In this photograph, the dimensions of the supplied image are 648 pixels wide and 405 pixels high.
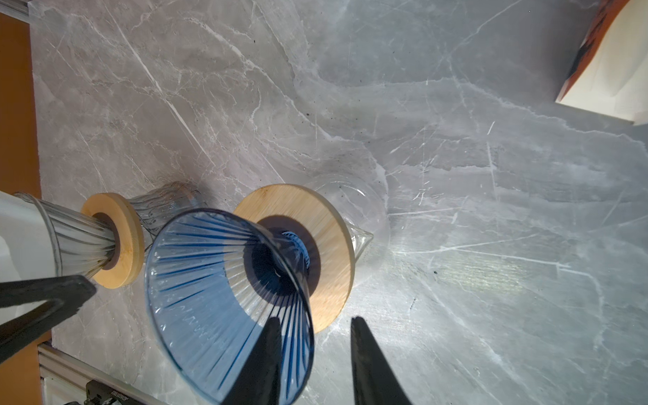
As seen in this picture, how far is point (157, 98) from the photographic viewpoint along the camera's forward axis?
362 millimetres

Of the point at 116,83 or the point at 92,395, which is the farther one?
the point at 92,395

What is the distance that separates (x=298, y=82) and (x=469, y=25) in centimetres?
17.7

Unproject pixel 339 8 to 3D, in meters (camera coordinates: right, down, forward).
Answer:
(0.017, -0.201, 0.255)

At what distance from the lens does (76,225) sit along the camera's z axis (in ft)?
0.699

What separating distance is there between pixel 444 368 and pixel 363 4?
14.40 inches

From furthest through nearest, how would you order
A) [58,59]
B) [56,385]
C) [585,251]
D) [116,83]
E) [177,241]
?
[56,385], [58,59], [116,83], [585,251], [177,241]

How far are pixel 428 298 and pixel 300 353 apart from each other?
0.184 m

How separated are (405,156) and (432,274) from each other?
0.383 ft

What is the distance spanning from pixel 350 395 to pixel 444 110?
1.037 ft

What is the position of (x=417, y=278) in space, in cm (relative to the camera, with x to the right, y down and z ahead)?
(9.7, 7.4, 25.1)

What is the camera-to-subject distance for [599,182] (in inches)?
7.72

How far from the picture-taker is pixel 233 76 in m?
0.310

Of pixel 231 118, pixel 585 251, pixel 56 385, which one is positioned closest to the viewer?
pixel 585 251

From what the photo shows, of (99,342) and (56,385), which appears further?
(56,385)

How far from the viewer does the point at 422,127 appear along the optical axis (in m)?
0.237

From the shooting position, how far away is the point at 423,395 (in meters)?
0.260

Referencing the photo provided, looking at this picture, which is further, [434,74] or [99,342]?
[99,342]

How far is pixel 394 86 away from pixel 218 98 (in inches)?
9.19

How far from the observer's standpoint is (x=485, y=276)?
23.0cm

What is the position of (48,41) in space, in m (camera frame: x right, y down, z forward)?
(-0.556, -0.304, 0.456)

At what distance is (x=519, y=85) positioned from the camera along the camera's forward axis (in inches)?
8.17

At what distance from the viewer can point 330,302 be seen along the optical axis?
15.4 centimetres
